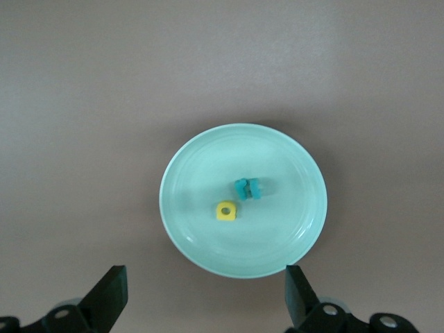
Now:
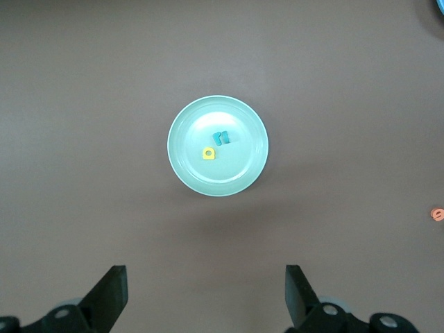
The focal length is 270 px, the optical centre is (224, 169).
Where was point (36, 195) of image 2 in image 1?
out of view
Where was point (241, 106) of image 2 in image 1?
[288, 141]
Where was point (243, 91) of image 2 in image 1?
[293, 112]
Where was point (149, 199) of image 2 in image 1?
[134, 265]
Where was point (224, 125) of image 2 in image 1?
[255, 169]
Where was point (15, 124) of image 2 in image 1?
out of view
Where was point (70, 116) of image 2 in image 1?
[10, 137]
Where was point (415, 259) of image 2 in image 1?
out of view
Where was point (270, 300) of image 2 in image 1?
out of view
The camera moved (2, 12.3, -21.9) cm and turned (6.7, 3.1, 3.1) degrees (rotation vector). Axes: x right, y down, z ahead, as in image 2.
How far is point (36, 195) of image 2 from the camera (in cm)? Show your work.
In image 1: out of view, so can't triangulate
Depth ≈ 58.0 cm
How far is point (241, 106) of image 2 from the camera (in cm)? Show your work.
In image 1: (288, 141)
Lens distortion: small
Without the rotation = (288, 141) rotated by (-6.7, -3.1, -3.1) degrees = (272, 170)
Shift in y = 170 - 106 = 64 px
Pixels from centre = 170 - 169 = 1 px
Depth = (focal length · move down - pixels from centre · move ahead) / shift = (270 · 12.3 - 1 · (-21.9)) / 64 = (3321 - (-21.9)) / 64 = 3342.9 / 64 = 52.2 cm
